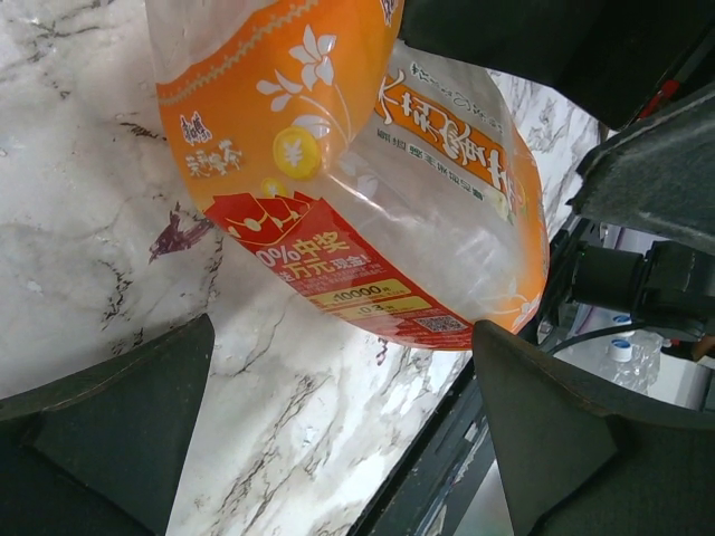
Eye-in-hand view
### What depth does the camera see pixel (305, 168) at in millimeters? Leave out the unit.
96

### What depth does the camera see pixel (484, 139) at in millimeters? Leave out the unit.
144

### What depth does the camera see pixel (562, 403) at in millimeters? Leave out the unit.
83

### What depth does the camera see pixel (106, 382) at in millimeters? Leave out the unit.
90

### What depth does the camera see pixel (403, 19) at in millimeters? Leave out the unit.
136

### What depth does the camera see pixel (497, 415) at in millimeters? Leave out the unit.
122

